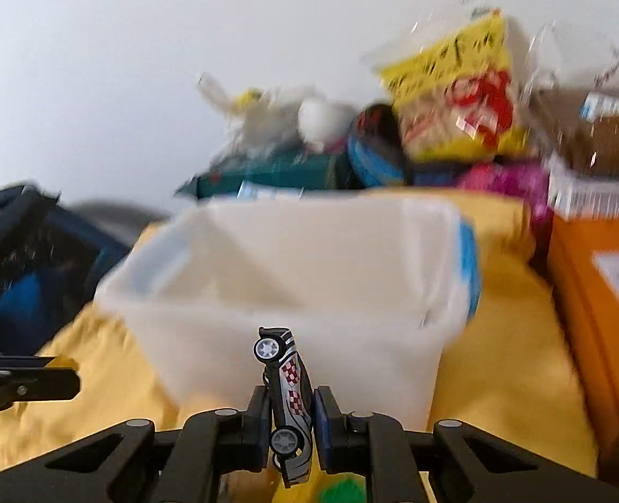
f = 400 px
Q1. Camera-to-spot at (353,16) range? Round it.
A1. Estimated at 63 cm.

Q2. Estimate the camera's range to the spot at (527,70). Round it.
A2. It's roughly 48 cm from the lens.

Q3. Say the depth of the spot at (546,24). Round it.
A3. Approximately 49 cm.

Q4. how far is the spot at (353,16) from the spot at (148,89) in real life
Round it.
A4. They're about 47 cm apart.

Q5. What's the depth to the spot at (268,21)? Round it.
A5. Around 67 cm.

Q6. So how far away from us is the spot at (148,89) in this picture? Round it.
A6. 81 cm from the camera.

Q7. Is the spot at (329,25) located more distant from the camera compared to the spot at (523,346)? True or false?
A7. True

